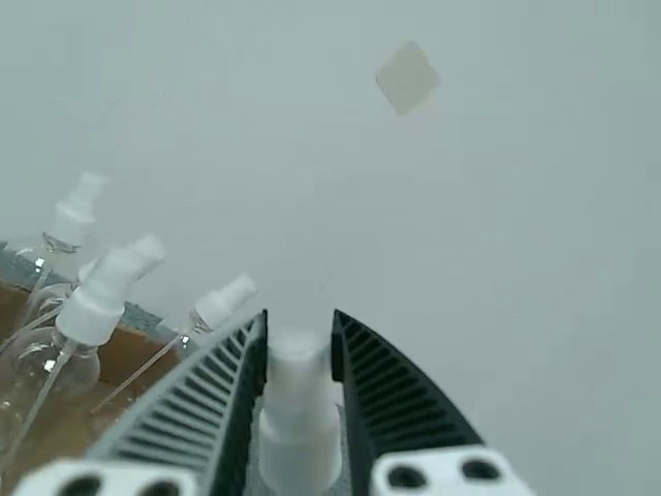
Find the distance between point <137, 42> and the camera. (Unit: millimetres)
Close to 391 millimetres.

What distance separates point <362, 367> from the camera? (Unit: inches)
I'd estimate 4.2 inches.

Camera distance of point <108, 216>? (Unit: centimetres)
Point <108, 216> sits about 44.5 centimetres away.

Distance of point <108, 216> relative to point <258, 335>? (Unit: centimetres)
Estimated: 37.7 centimetres.

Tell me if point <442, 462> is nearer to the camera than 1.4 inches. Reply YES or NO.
NO

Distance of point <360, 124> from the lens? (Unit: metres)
Depth: 0.480 metres.

